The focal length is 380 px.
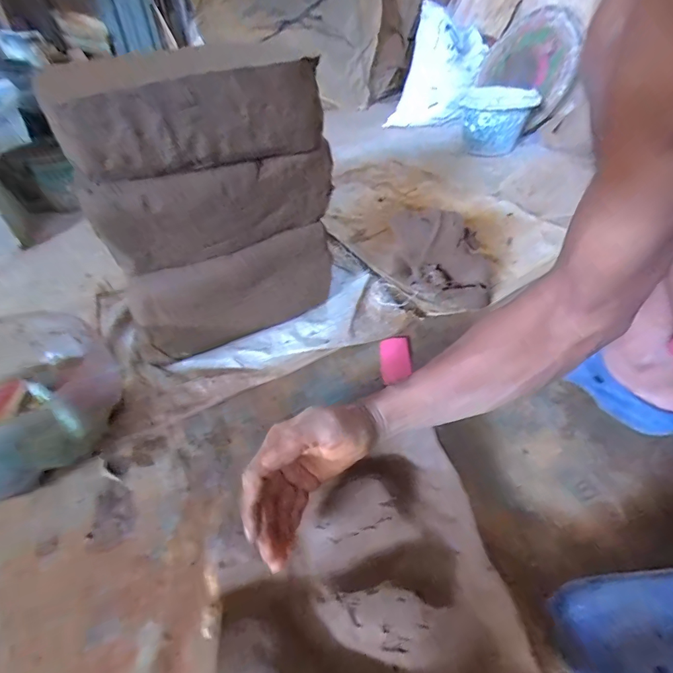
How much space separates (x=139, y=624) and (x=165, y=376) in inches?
12.91

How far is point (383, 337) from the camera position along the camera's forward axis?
65.8 centimetres

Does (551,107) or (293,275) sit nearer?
(293,275)

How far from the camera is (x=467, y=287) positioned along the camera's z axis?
698 millimetres

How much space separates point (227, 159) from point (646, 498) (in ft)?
2.082

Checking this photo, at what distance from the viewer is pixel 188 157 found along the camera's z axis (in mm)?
435

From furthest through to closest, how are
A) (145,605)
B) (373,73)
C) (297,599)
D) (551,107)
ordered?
(373,73) > (551,107) > (145,605) > (297,599)

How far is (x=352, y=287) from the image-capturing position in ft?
2.466

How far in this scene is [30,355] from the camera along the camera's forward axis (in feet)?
1.962

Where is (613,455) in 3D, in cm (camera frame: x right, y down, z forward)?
(35.1, 15.0, 48.3)

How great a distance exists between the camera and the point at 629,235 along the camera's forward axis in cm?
26.8

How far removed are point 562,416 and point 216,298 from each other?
0.530 meters

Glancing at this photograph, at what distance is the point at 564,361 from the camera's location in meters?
0.360

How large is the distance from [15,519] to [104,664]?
0.208m

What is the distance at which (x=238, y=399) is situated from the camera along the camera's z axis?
570 mm

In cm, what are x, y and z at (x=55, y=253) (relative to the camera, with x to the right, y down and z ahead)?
(-70.3, -20.8, 95.5)

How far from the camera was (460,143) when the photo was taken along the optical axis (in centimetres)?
129.3

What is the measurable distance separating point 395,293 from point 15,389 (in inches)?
24.66

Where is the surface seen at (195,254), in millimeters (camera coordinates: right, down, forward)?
(-197, -114, 532)

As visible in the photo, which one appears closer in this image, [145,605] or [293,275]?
[145,605]

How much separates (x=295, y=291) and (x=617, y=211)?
49.2cm

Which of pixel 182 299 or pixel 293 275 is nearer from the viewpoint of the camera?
pixel 182 299

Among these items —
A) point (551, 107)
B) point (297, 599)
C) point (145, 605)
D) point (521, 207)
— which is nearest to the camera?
point (297, 599)
